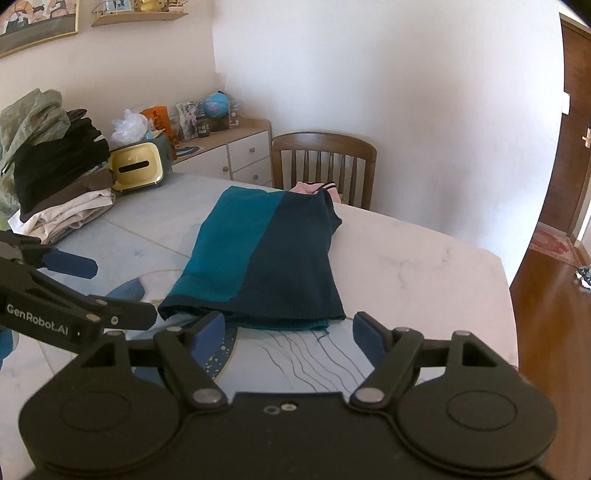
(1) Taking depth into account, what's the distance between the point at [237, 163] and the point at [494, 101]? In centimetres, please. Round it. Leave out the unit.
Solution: 101
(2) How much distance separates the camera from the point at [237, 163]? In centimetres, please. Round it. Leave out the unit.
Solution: 103
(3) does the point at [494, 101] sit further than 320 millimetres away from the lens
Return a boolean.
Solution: True
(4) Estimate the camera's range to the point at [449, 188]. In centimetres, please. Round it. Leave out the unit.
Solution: 92
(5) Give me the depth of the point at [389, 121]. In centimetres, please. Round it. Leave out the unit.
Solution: 91
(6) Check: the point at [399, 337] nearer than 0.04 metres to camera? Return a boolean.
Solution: False
